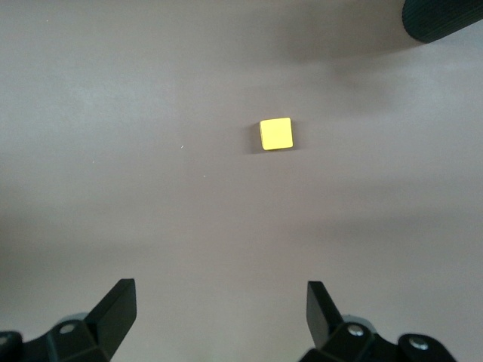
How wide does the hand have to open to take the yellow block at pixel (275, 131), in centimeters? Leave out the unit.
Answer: 5.1
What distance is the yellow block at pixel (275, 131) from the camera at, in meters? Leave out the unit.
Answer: 0.485
